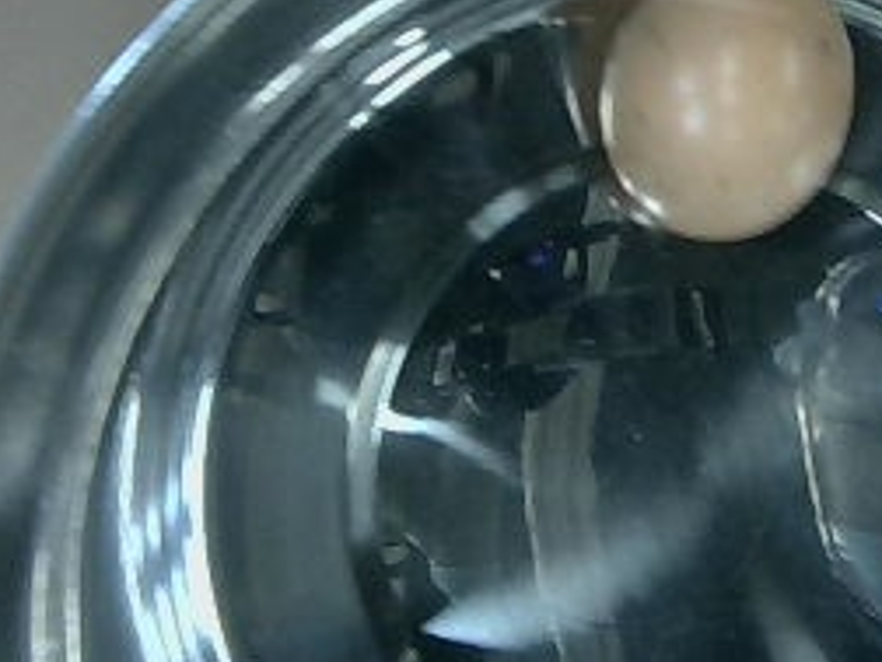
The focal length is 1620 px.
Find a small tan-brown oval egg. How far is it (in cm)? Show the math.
Position in the image: (722, 110)
Opposite edges: (600, 96), (852, 96)
Apparent size = 852 - 600 = 252 px
True size: about 4.6 cm
Distance from the camera = focal length * true size / apparent size = 1620 * 4.6 / 252 = 29.6 cm
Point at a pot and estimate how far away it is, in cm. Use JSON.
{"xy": [771, 586], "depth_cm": 31.8}
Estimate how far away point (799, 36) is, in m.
0.28
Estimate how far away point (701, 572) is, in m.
0.32
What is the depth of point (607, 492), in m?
0.32
